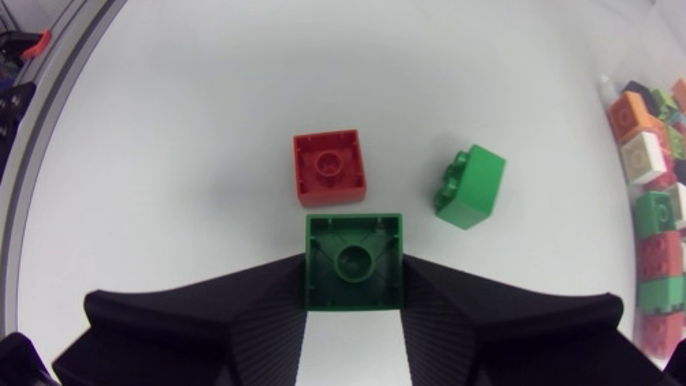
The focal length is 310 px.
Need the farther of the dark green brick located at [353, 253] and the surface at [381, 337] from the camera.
the surface at [381, 337]
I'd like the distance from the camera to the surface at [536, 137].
approx. 0.176 m
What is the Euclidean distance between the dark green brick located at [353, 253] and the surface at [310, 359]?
approx. 0.074 m
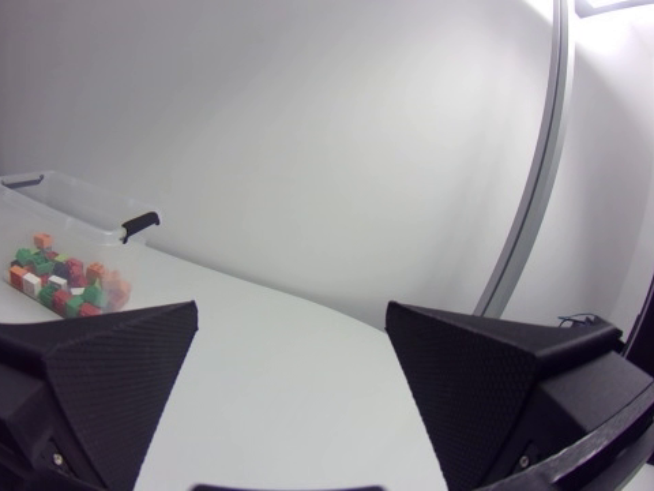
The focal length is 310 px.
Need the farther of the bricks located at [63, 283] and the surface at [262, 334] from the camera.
the surface at [262, 334]
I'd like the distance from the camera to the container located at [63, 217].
approx. 0.280 m
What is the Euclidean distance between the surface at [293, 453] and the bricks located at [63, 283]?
approx. 0.392 m
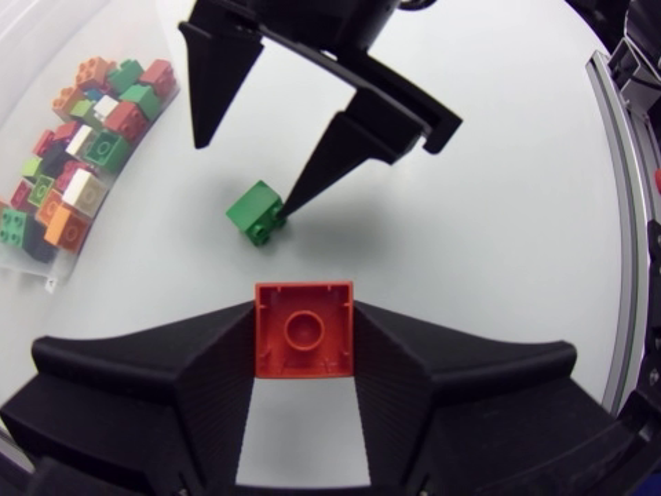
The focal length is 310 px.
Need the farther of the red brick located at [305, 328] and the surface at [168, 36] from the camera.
the surface at [168, 36]
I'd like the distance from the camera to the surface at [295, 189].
approx. 0.153 m
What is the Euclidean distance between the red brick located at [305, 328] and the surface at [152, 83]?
approx. 0.255 m
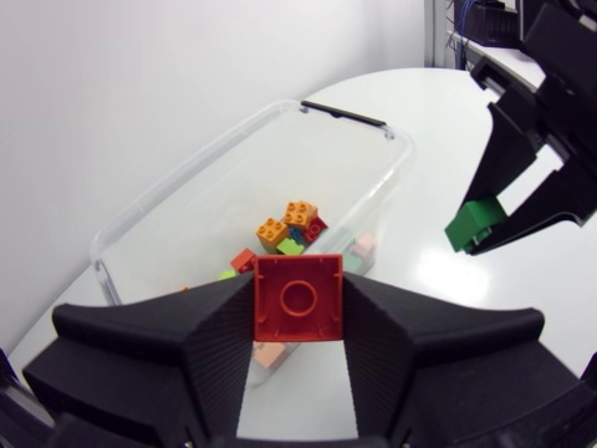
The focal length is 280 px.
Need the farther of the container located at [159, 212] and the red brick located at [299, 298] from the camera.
the container
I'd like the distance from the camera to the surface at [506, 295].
approx. 0.281 m
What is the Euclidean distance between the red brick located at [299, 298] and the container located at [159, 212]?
approx. 0.222 m
